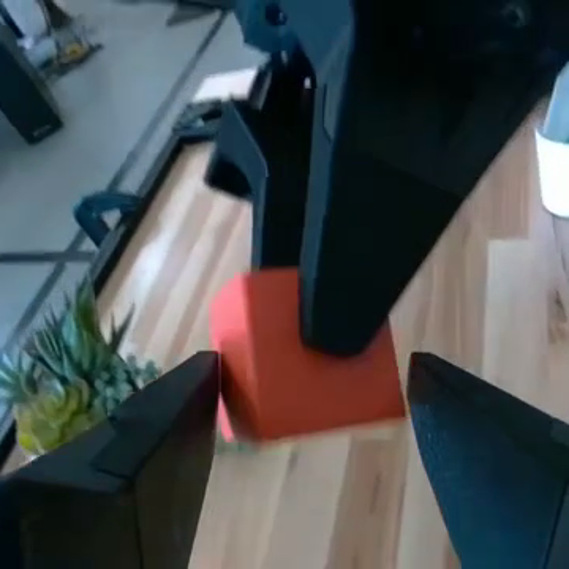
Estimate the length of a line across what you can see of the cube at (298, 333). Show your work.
Physical size ≈ 3.1 cm
Opposite edges: (287, 268), (315, 432)
Size in the image = √((315 - 287)² + (432 - 268)²) = 166 px
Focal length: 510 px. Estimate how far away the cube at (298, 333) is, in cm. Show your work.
Distance from the camera = focal length × physical size / size in the image = 510 × 3.1 / 166 = 9.5 cm
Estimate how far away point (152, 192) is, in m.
0.679
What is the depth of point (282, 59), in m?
0.150
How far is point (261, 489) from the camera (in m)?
0.376
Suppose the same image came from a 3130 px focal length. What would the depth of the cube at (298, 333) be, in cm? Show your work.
Distance from the camera = focal length × physical size / size in the image = 3130 × 3.1 / 166 = 58.5 cm
